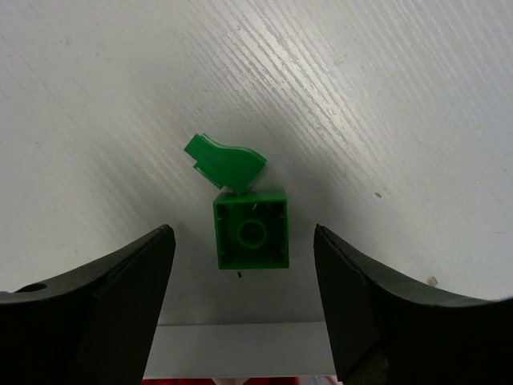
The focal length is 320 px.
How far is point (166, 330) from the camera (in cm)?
16.9
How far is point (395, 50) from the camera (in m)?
0.136
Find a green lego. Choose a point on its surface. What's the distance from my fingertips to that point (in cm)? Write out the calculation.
Where the fingertips would meet: at (243, 232), depth ≈ 14.9 cm
Green lego: at (252, 228), depth ≈ 13.9 cm
Forward = object depth - fingertip depth = 13.9 - 14.9 = -1.0 cm
Right of the fingertips ≈ 0.4 cm
Down from the fingertips ≈ -0.3 cm
Distance = √(forward² + right² + down²) = √((-1.0)² + 0.4² + (-0.3)²) = 1.1 cm
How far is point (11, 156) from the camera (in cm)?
15.8
